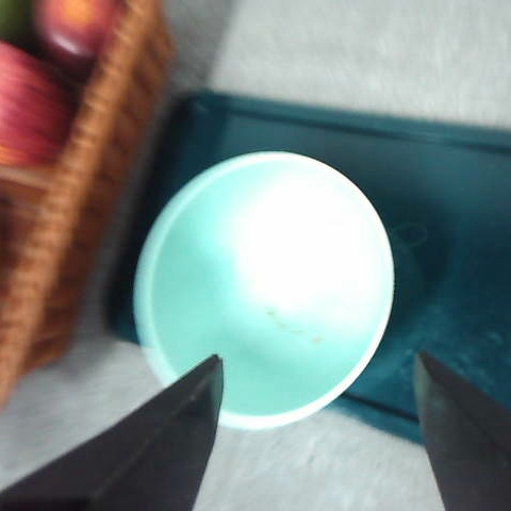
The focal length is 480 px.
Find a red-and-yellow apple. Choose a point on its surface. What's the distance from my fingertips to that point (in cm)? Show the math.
Where the fingertips would meet: at (319, 369), depth ≈ 12.3 cm
Red-and-yellow apple: at (11, 106), depth ≈ 26.7 cm
Ahead = object depth - fingertip depth = 26.7 - 12.3 = 14.4 cm
Right of the fingertips ≈ -17.0 cm
Down from the fingertips ≈ -11.1 cm
Distance = √(ahead² + right² + down²) = √(14.4² + (-17.0)² + (-11.1)²) = 24.9 cm
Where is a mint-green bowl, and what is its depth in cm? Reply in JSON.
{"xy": [266, 286], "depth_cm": 26.6}
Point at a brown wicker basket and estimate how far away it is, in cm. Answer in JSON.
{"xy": [73, 213], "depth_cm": 25.3}
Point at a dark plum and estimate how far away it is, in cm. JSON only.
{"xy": [73, 22], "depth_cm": 26.4}
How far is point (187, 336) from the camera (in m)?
0.233
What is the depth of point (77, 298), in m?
0.296
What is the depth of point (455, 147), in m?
0.251
